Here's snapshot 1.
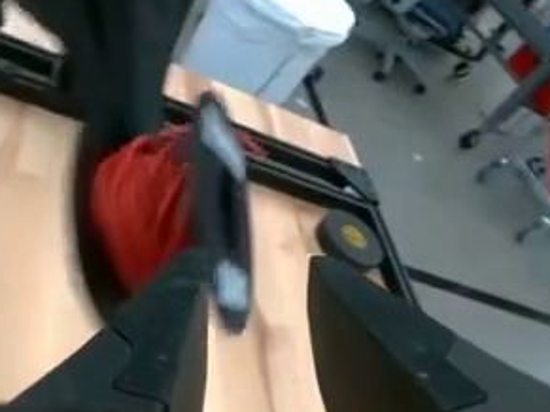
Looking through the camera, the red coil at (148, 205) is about 0.16 metres away.
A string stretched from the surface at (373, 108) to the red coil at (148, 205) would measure 3.14 metres.
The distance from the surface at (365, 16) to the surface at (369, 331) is 3.95 metres.
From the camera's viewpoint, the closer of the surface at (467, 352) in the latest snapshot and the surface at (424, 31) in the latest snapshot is the surface at (467, 352) in the latest snapshot.
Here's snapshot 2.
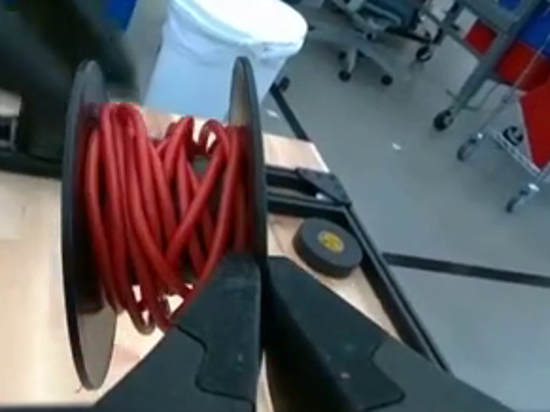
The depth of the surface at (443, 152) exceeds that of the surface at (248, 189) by 3.19 metres.
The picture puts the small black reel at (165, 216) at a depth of 0.12 metres.
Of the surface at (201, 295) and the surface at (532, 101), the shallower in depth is the surface at (201, 295).
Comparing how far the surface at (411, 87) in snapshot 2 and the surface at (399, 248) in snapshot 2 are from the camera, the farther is the surface at (411, 87) in snapshot 2.
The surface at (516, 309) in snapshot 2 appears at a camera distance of 2.38 metres.
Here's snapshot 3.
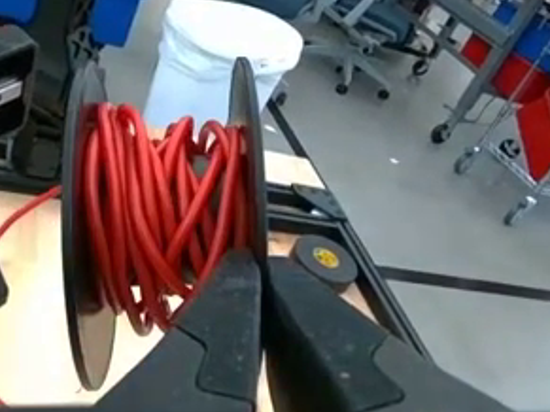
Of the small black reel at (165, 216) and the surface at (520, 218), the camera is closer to the small black reel at (165, 216).
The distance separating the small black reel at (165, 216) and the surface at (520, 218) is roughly 3.31 metres.
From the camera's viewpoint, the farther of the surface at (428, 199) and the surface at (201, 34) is the surface at (428, 199).
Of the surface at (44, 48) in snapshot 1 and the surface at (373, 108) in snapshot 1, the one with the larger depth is the surface at (373, 108) in snapshot 1.
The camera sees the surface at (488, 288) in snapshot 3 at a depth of 2.48 metres.
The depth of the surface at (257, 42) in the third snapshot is 1.77 metres.
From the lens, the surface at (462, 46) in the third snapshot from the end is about 4.28 metres away.
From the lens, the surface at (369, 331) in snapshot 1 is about 0.08 metres away.
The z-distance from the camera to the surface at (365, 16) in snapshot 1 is 3.81 metres.
